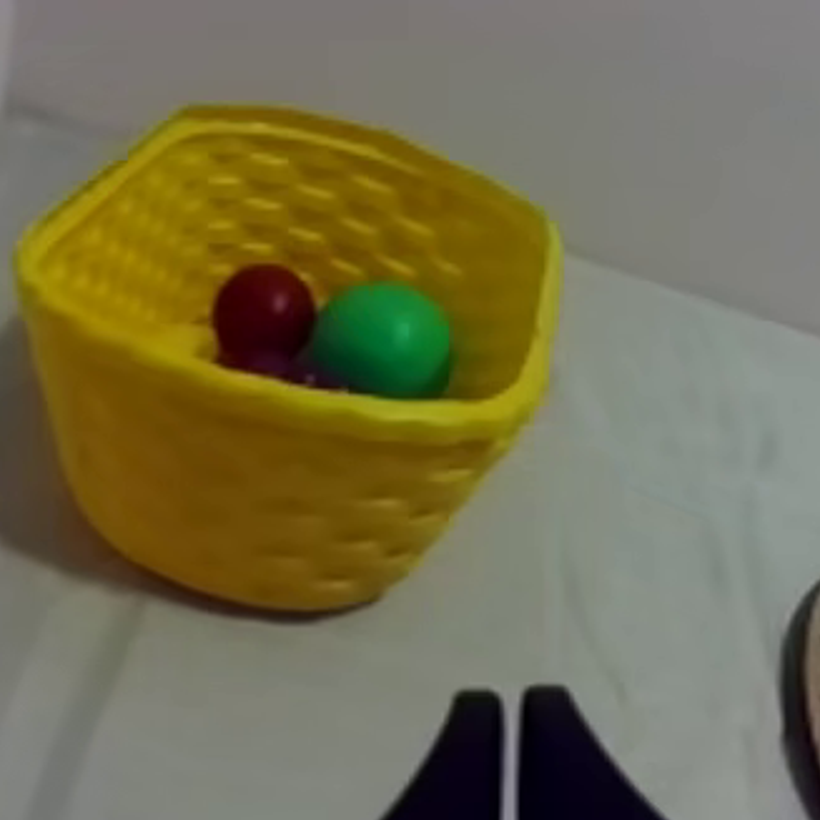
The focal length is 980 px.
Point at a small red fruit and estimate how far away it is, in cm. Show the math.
Pixel: (264, 309)
Opposite edges: (214, 309), (314, 309)
Size in pixels = 314 − 214 = 100 px
True size ≈ 4.6 cm
Depth = focal length × true size / size in pixels = 980 × 4.6 / 100 = 45.1 cm
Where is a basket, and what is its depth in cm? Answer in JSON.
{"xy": [277, 477], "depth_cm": 29.1}
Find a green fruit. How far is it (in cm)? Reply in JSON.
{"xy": [382, 339], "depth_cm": 41.2}
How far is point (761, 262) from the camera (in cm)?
68.2
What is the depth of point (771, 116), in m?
0.62
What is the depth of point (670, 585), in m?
0.44
